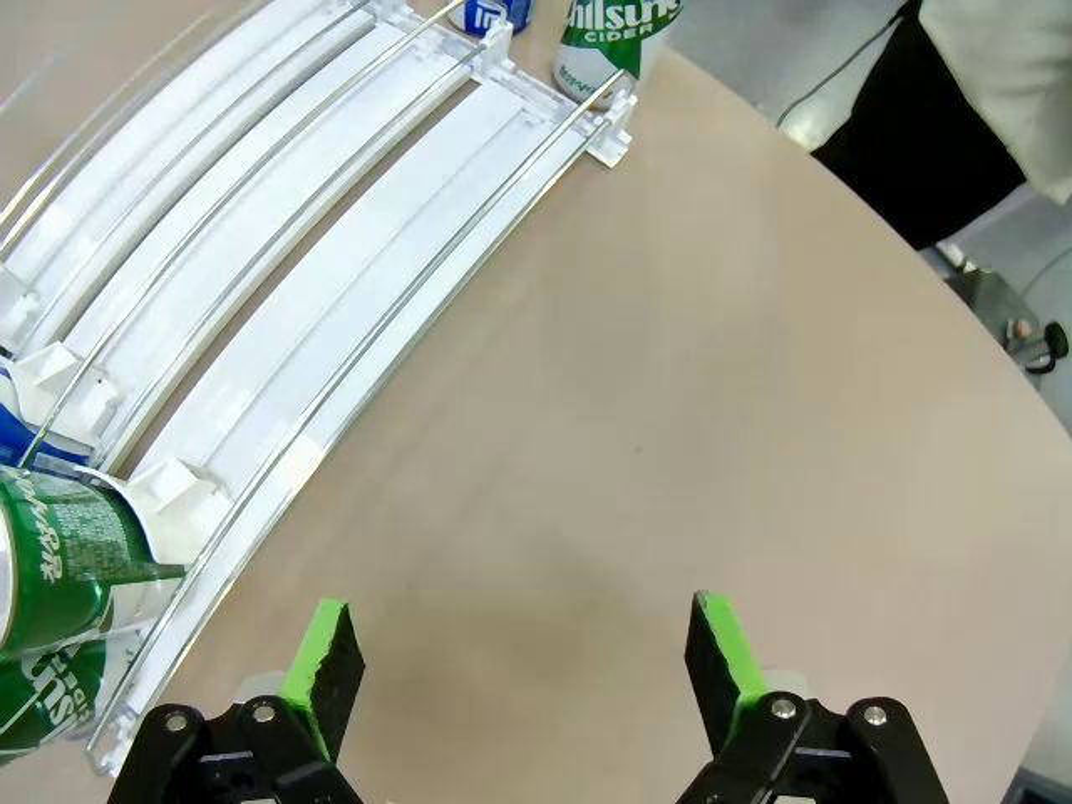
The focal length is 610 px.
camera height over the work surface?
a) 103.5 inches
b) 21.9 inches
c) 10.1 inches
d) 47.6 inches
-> c) 10.1 inches
